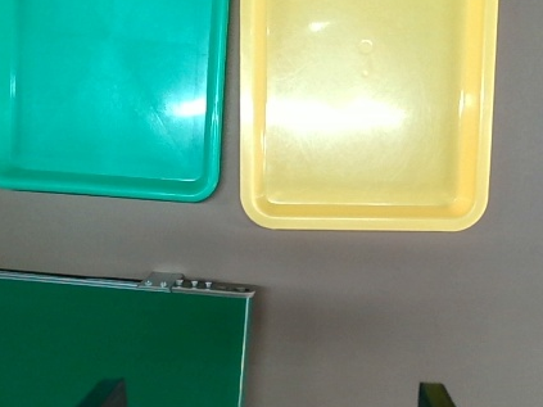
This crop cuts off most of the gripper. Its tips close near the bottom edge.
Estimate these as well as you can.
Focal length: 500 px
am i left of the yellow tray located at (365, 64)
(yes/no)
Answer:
yes
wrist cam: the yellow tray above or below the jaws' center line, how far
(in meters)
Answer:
On the wrist cam picture, the yellow tray is away from where the fingers aim, vertically, by 0.177 m up.
